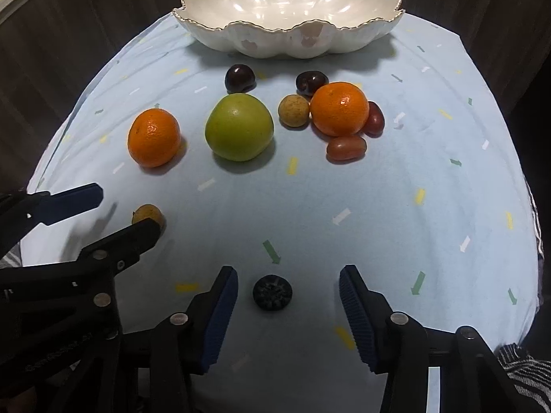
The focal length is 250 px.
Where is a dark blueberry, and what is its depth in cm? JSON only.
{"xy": [272, 291], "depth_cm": 12.9}
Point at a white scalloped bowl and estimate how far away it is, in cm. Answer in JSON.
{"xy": [305, 14], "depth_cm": 28.9}
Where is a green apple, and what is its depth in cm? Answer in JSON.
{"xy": [239, 128], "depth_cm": 14.9}
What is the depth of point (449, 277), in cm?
13.5
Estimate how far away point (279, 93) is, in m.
0.215
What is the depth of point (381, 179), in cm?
17.0
